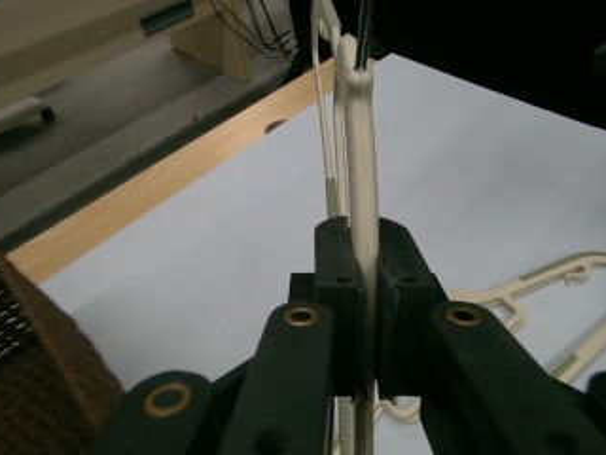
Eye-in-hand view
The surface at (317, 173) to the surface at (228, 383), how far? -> 45.9 cm.
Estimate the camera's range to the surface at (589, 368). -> 33.2 cm.
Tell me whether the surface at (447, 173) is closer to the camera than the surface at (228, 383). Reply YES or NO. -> NO.
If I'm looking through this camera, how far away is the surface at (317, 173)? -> 51.5 cm.
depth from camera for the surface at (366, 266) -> 8.9 cm.
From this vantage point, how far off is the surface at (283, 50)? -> 192.6 cm.
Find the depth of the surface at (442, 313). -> 7.2 cm.
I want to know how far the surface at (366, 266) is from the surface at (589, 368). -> 34.8 cm.
